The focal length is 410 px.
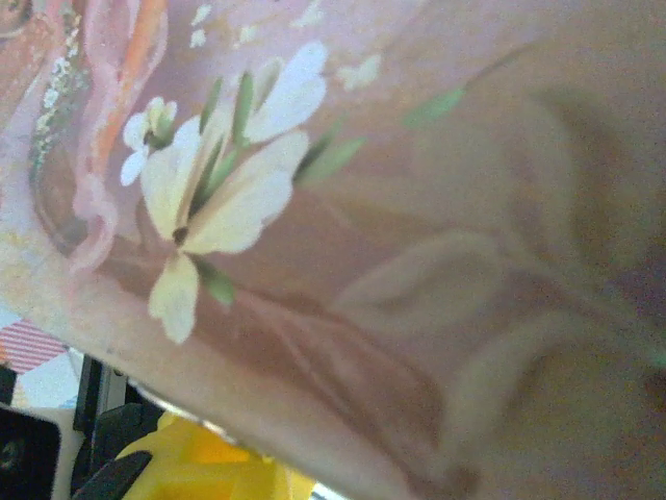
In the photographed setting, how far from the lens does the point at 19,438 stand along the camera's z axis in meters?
0.120

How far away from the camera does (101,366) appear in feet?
0.581

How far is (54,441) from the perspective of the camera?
13.3 centimetres

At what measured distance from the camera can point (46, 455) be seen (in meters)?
0.129

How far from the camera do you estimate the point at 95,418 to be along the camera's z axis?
164mm

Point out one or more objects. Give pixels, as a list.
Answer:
- white flower (224,188)

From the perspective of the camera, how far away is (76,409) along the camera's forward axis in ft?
0.544
